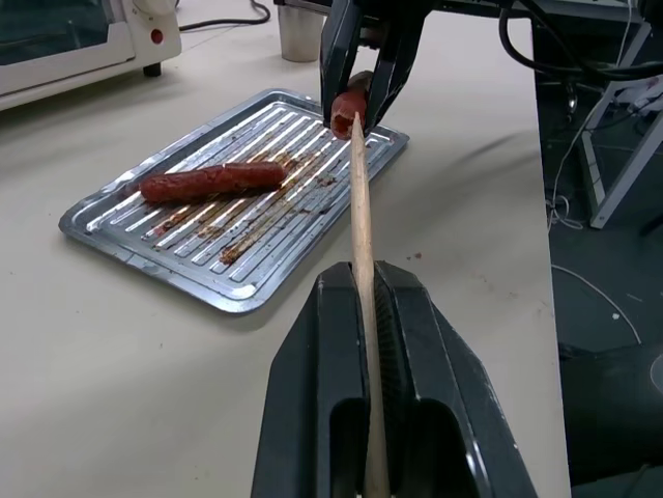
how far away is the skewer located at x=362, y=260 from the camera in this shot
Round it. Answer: Roughly 4 inches
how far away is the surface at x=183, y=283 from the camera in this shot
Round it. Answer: Roughly 8 inches
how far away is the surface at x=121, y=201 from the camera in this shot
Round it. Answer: Roughly 11 inches
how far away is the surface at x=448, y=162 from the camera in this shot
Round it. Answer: Roughly 13 inches
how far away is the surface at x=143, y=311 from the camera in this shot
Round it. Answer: Roughly 8 inches
